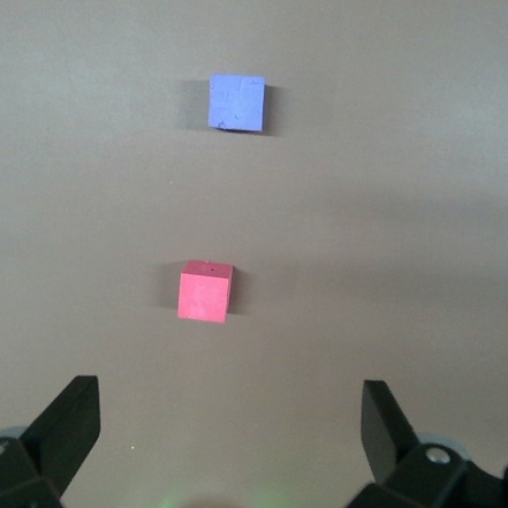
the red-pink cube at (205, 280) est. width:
6.0cm
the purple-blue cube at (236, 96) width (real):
6.0cm
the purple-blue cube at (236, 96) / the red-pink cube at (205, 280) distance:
22.2cm
